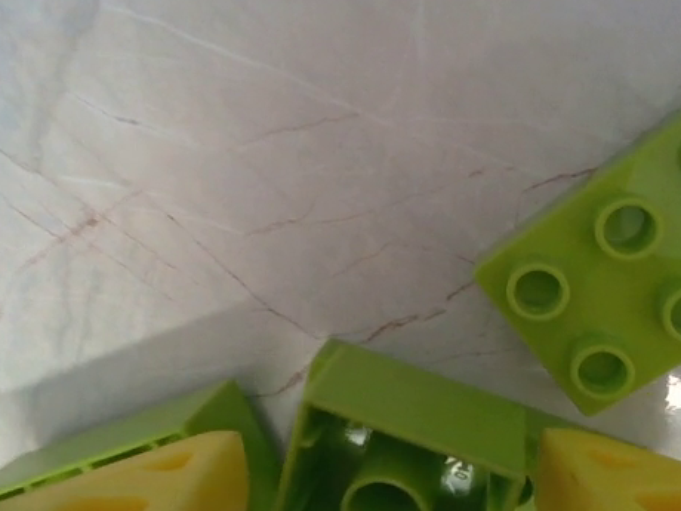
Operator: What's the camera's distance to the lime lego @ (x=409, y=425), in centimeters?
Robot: About 8.5cm.
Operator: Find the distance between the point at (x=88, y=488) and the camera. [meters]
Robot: About 0.074m.
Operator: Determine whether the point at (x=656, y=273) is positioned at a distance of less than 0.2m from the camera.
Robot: Yep.
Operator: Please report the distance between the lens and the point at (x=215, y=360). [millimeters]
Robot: About 124mm.
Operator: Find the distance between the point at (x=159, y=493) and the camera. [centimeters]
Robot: About 7.2cm.
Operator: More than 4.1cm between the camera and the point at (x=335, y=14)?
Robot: Yep.
